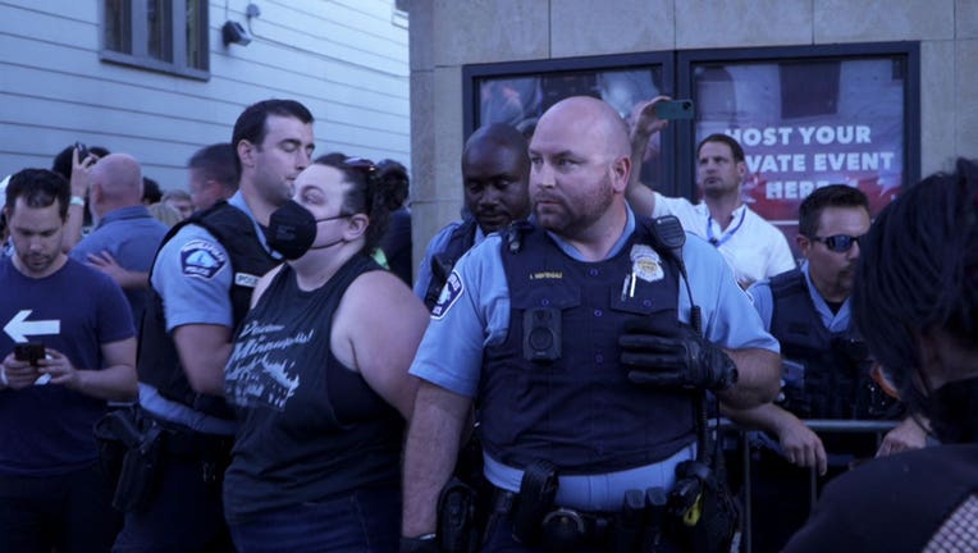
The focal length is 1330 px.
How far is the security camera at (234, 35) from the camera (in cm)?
1392.2
